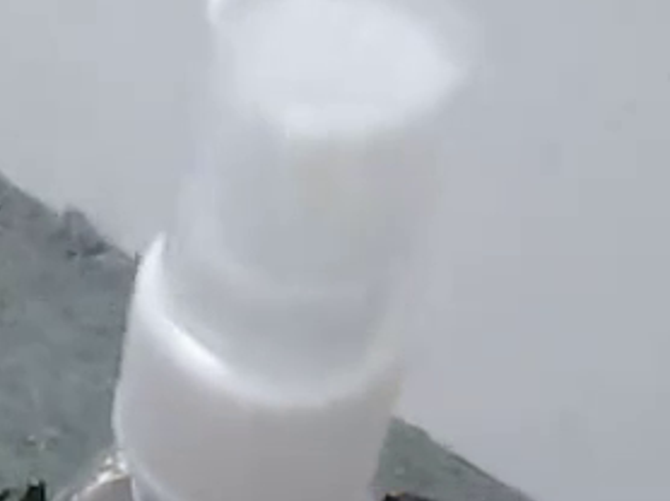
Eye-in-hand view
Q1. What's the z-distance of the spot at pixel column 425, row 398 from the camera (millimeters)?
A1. 540mm

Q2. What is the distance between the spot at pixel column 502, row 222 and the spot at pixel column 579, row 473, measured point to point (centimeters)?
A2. 12.0cm

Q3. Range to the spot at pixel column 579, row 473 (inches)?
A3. 20.0in

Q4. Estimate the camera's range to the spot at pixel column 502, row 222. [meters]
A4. 0.490m

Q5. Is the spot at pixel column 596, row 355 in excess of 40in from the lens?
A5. no

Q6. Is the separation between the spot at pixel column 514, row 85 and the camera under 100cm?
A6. yes

